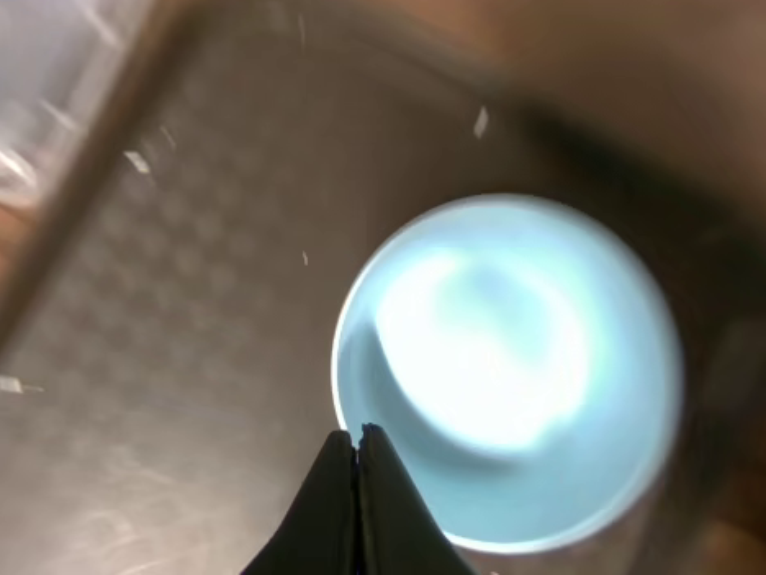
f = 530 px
Which way, and how far, should the hand shift sideways to be centered on the light blue bowl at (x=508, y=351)?
=> right: 7.0 centimeters
Forward gap along the gripper's pointing direction between gripper tips and the light blue bowl?
=> 12.6 centimeters
